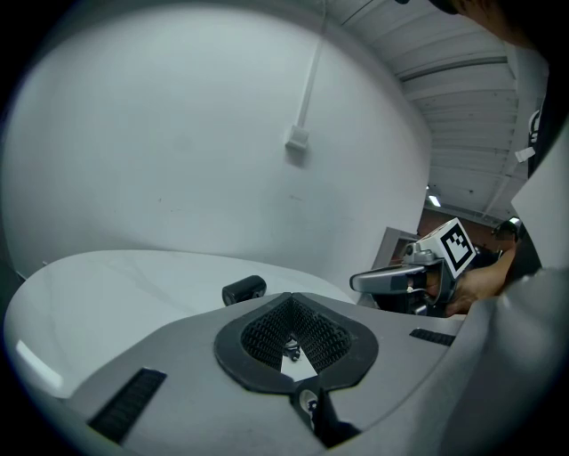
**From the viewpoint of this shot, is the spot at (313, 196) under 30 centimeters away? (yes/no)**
no

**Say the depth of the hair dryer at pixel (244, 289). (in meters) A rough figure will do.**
Its depth is about 0.32 meters.

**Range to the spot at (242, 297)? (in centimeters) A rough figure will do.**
31 centimeters or so.

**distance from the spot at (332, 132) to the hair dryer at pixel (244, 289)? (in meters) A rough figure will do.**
roughly 0.80 meters

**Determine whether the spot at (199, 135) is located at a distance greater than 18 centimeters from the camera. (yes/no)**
yes

